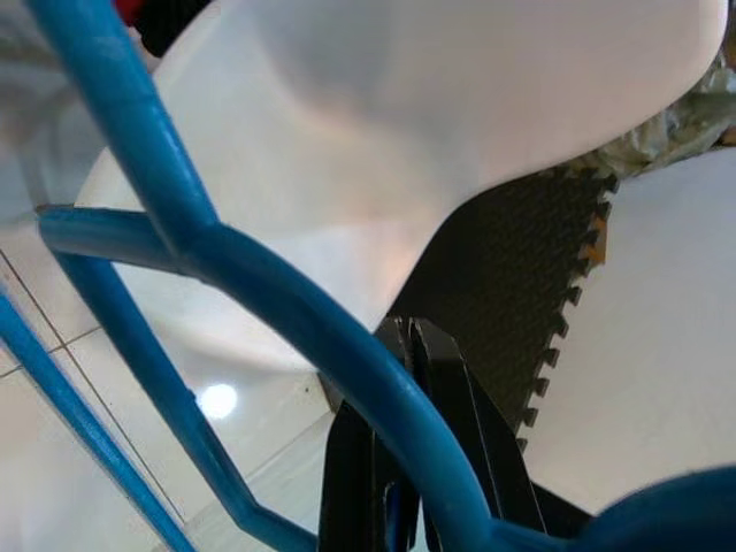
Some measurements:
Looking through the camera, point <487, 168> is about 61.8 centimetres away.
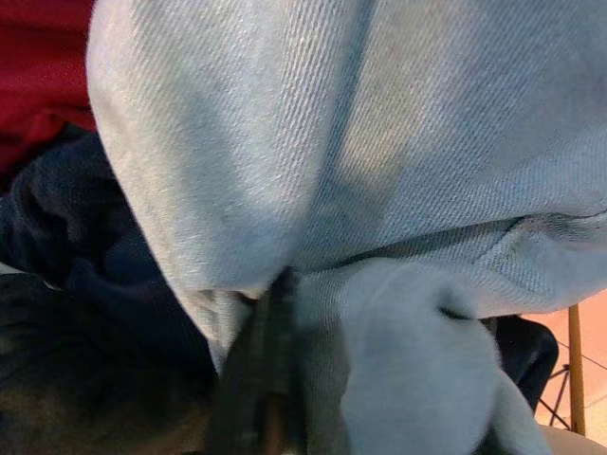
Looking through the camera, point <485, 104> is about 7.3 centimetres away.
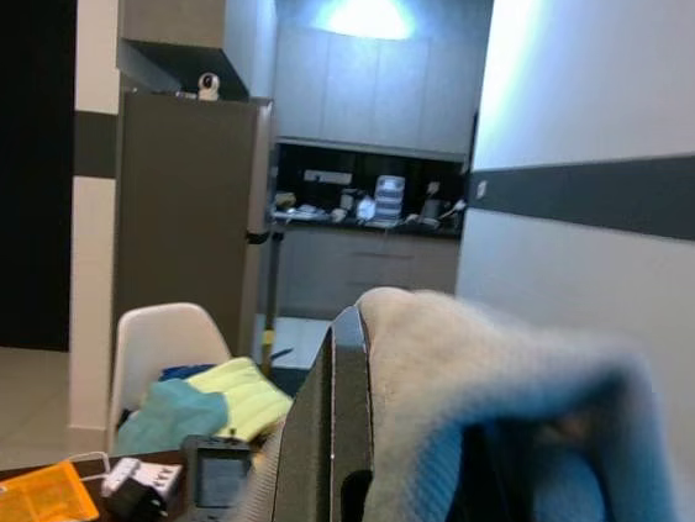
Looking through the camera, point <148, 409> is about 108.4 centimetres away.
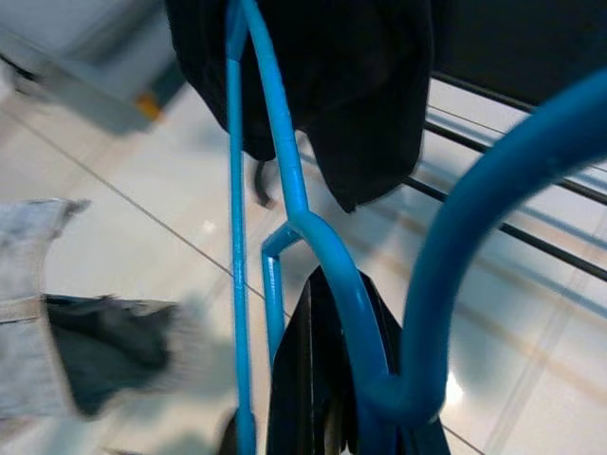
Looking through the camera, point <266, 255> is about 12.8 centimetres away.
